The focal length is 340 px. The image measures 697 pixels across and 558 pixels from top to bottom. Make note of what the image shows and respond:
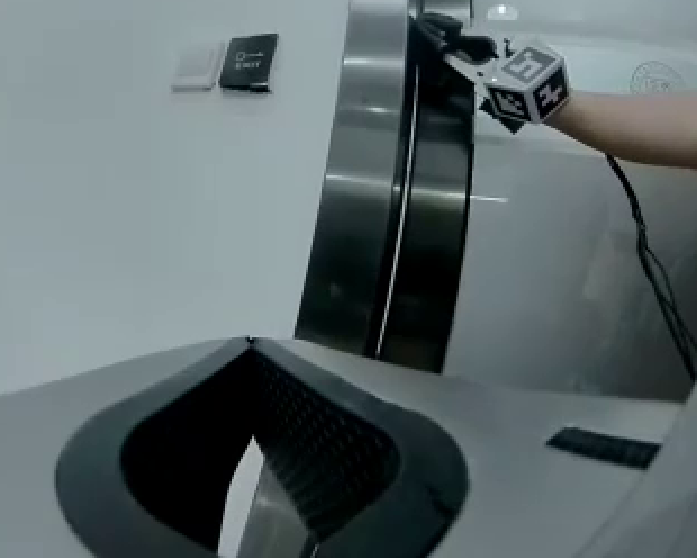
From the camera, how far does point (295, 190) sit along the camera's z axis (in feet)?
1.370

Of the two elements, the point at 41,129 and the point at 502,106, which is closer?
the point at 502,106

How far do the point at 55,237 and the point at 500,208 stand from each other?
82.0 centimetres

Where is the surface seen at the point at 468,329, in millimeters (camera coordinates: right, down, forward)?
(186, 83, 560)

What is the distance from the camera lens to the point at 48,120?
518mm

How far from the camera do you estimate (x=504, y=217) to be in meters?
0.542

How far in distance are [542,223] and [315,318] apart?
39.1cm

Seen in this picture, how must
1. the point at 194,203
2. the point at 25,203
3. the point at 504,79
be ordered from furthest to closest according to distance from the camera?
the point at 25,203
the point at 194,203
the point at 504,79

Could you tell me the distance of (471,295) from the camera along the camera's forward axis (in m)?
0.557

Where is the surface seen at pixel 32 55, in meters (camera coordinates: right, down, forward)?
(-0.833, -0.535, 0.507)

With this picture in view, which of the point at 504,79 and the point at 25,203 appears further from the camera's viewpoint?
the point at 25,203

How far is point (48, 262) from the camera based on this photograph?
0.528 m

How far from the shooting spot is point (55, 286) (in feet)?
1.716

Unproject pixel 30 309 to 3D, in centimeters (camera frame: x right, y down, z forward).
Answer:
(-64.0, 12.1, 54.4)

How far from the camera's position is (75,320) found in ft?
1.670

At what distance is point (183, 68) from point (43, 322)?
1.897ft

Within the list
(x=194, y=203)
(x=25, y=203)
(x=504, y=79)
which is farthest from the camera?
(x=25, y=203)

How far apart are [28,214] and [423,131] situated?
847 millimetres

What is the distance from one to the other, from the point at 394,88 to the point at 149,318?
466 millimetres

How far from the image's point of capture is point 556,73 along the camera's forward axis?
0.339 metres

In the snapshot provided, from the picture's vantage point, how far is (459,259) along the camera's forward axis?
1.807 feet

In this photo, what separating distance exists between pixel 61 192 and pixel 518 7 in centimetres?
99.2

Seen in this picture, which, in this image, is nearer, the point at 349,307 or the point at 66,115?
the point at 349,307
